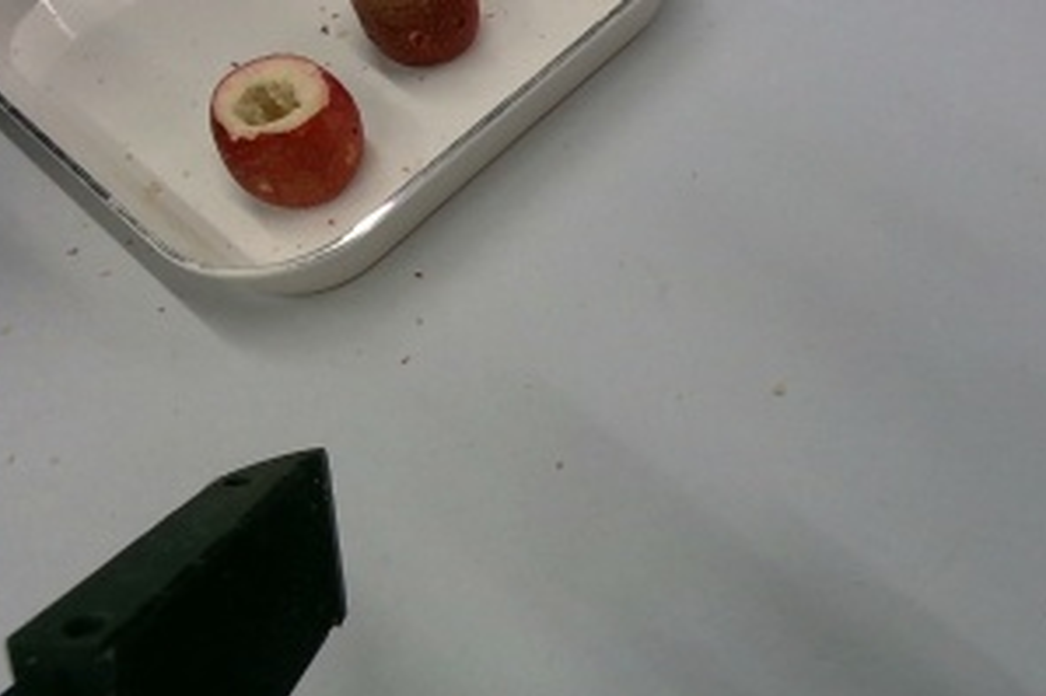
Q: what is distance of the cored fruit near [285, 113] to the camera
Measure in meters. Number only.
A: 0.164
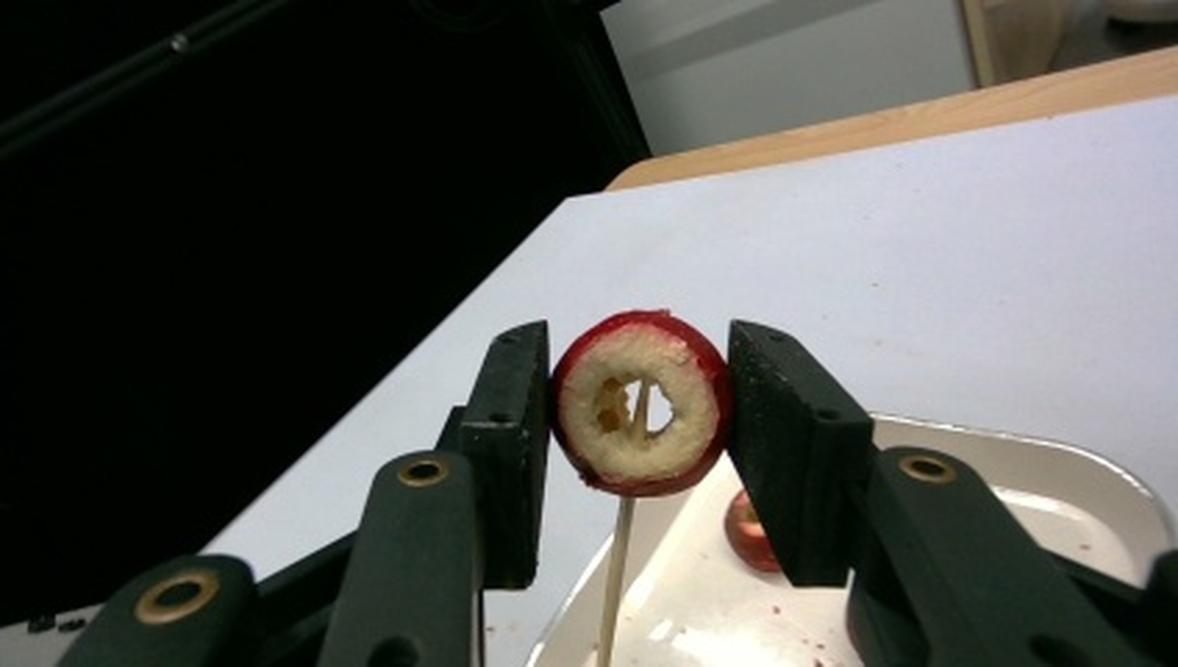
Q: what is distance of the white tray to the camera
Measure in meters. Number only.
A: 0.201
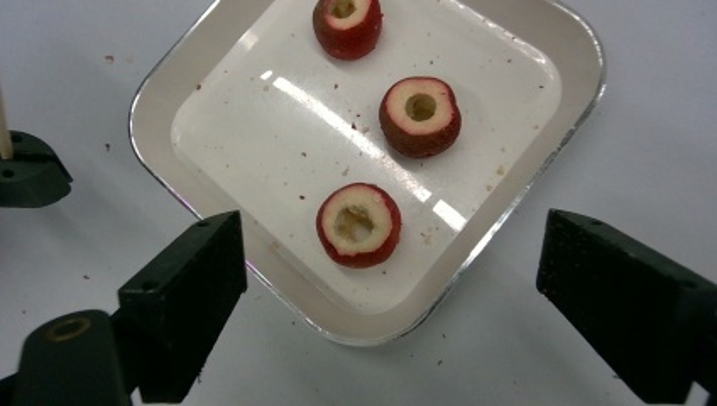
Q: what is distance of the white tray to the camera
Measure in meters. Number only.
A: 0.162
